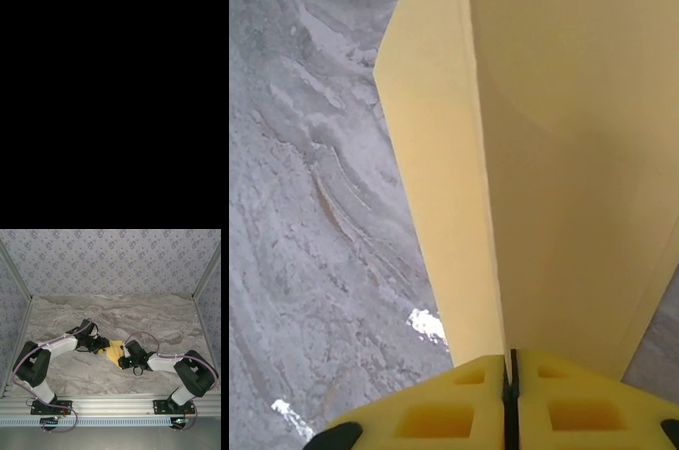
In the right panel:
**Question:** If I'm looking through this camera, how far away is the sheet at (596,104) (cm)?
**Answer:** 9.3 centimeters

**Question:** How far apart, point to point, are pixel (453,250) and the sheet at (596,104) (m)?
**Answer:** 0.049 meters

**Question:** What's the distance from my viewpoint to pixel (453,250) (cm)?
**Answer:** 11.2 centimeters

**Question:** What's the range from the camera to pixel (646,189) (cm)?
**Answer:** 8.7 centimeters

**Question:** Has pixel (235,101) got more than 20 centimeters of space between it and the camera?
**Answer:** no

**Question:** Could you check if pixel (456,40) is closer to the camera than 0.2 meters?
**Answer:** yes

